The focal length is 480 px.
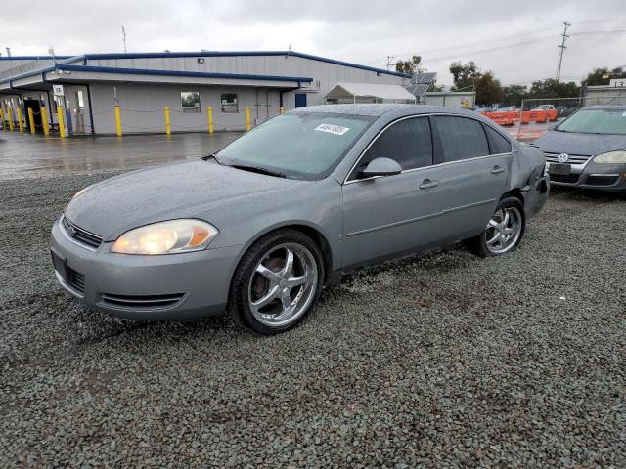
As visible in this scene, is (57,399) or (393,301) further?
(393,301)

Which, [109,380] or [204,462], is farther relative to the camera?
[109,380]

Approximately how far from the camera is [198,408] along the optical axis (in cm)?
247

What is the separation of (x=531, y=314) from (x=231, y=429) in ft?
8.09

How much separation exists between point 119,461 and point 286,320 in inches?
56.1

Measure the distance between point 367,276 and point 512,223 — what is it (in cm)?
191

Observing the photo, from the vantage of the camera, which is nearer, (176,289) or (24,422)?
(24,422)

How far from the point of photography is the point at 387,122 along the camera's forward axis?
389cm

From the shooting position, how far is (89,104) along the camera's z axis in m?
25.0

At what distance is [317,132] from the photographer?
3.97m

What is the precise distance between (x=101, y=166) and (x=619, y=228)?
10.9m

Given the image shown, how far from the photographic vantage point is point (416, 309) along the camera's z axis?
369cm

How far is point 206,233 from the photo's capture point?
2863mm

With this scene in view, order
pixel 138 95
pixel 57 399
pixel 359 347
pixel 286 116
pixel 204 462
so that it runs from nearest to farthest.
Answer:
pixel 204 462 → pixel 57 399 → pixel 359 347 → pixel 286 116 → pixel 138 95

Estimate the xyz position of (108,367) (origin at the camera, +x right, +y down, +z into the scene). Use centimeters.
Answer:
(-120, 78, 281)

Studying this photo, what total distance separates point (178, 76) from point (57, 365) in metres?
26.4

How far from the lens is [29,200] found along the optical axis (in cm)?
744

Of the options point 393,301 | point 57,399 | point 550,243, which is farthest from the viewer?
point 550,243

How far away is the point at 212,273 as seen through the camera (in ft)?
9.38

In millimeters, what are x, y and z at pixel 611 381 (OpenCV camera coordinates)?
(1721, 848, 2770)

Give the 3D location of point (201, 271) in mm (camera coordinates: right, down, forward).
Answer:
(-652, 216, 2826)

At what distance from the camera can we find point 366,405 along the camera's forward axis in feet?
8.27

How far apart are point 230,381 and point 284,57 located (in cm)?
3440
